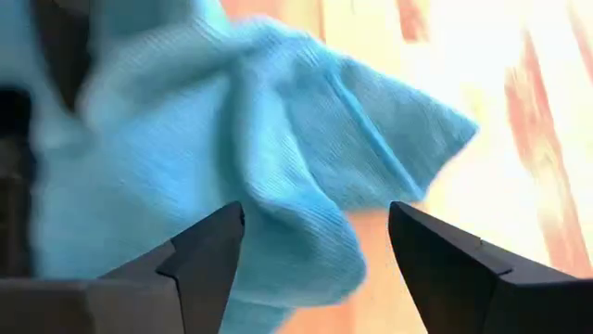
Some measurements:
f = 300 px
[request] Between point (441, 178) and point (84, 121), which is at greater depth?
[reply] Point (441, 178) is more distant.
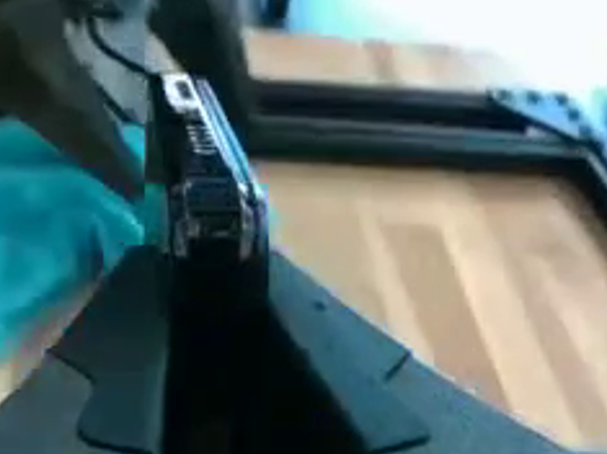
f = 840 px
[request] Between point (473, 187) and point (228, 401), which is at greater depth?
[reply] Point (473, 187) is more distant.
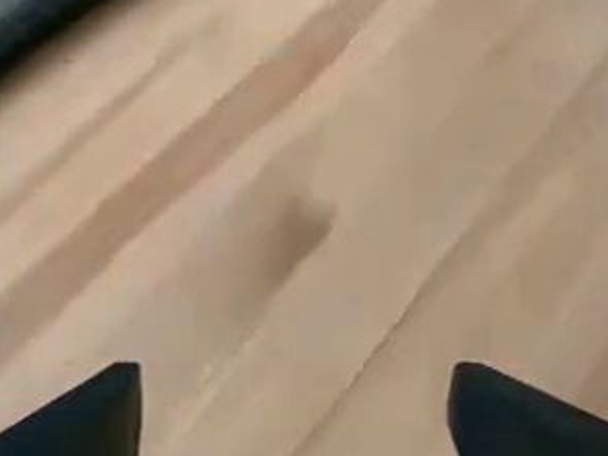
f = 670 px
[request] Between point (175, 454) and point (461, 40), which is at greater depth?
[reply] Point (461, 40) is more distant.
